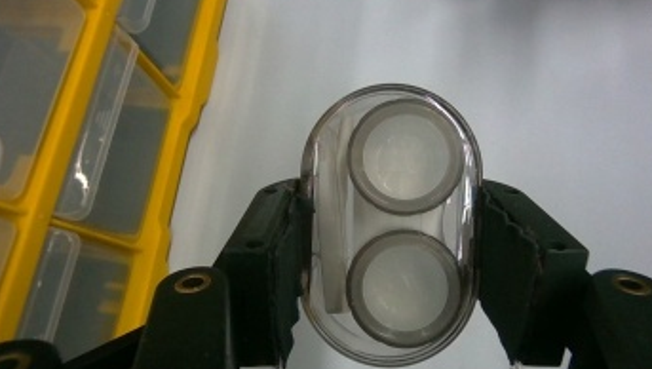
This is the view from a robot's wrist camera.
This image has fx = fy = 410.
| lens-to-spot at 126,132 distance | 278 millimetres. |
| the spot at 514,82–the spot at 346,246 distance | 289 millimetres. |
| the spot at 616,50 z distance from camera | 315 millimetres. |
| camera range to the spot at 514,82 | 320 millimetres. |
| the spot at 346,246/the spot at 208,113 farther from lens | The spot at 208,113. |
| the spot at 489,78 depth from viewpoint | 324 millimetres. |
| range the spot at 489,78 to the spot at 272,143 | 180 millimetres. |
